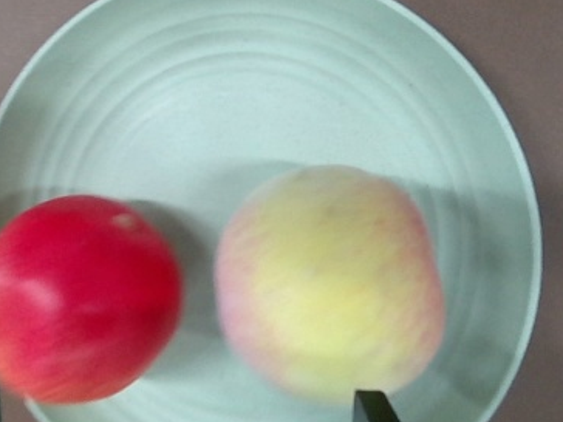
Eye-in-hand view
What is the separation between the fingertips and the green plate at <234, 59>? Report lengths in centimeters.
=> around 14.1cm
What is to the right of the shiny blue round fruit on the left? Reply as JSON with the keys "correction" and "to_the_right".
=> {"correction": "The shiny round fruit on the left is red, not blue.", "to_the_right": "a yellow and pink round fruit"}
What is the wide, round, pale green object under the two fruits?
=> A plate
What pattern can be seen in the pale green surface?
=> It has faint concentric rings curving around it.
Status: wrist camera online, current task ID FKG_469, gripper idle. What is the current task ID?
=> The current task ID is FKG_469.
